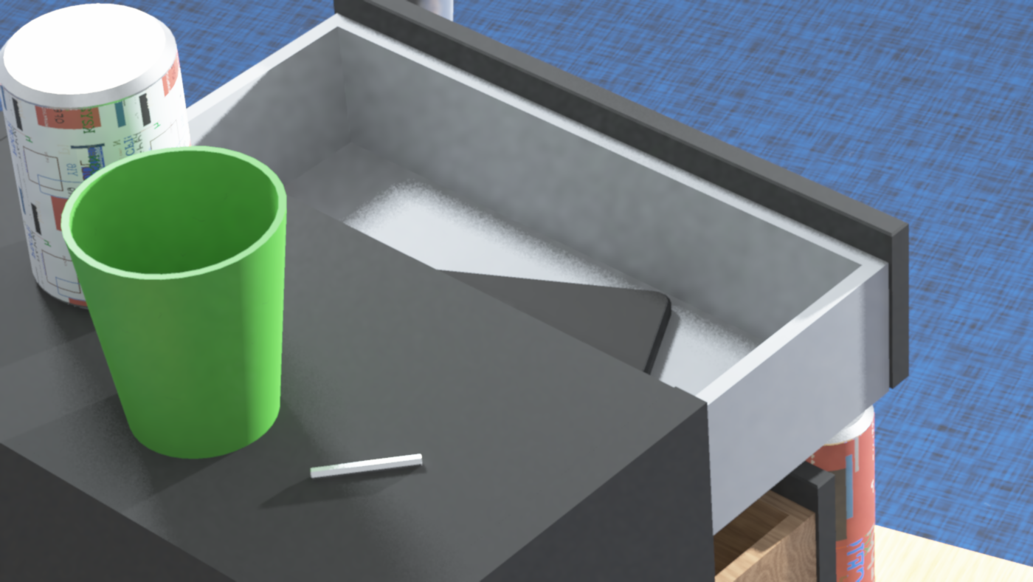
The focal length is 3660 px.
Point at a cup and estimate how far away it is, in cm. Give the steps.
Position in the image: (190, 324)
Edge pixels: (173, 147), (173, 456)
Size in the image = 456 - 147 = 309 px
True size ~ 12.3 cm
Distance = focal length * true size / size in the image = 3660 * 12.3 / 309 = 145.7 cm
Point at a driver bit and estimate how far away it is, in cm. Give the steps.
Position in the image: (366, 467)
Edge pixels: (310, 474), (421, 460)
Size in the image = sqrt((421 - 310)**2 + (474 - 460)**2) = 112 px
True size ~ 4.4 cm
Distance = focal length * true size / size in the image = 3660 * 4.4 / 112 = 143.8 cm
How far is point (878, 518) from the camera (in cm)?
324.8
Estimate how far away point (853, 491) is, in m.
1.941
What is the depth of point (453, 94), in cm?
172.5
